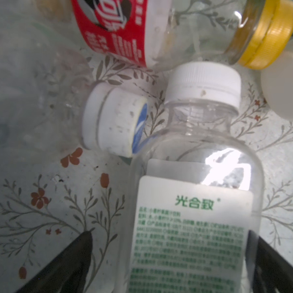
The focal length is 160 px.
Say whether the red-label bottle near (115, 27) is less than 50 mm from the pincer tips. Reply YES or NO. -> NO.
